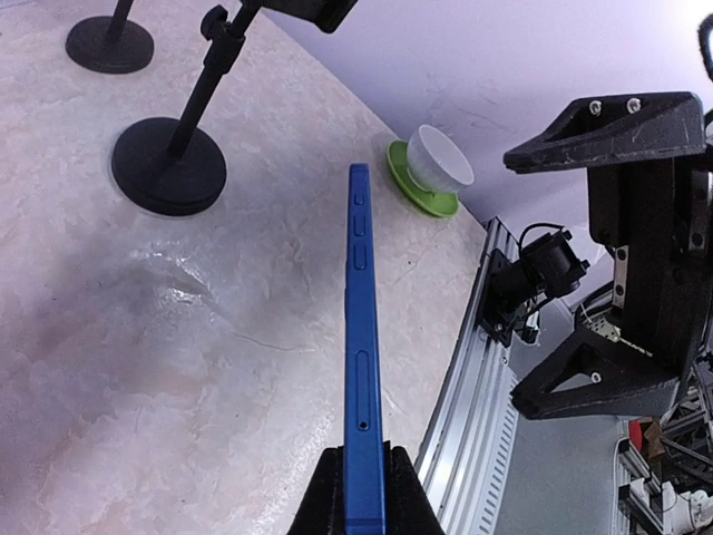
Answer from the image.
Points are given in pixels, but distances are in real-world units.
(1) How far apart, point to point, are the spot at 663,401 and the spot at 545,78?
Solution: 61.6 cm
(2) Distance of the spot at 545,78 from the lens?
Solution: 57.5 cm
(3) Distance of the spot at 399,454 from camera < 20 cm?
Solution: Yes
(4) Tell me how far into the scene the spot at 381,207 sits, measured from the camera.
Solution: 51.2 cm
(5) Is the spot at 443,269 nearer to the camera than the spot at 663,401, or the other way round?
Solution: The spot at 663,401
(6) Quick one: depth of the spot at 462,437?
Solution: 38.7 cm
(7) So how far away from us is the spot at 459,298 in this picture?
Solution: 52.0 cm
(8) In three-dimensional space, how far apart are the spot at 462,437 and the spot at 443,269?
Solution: 23.1 cm
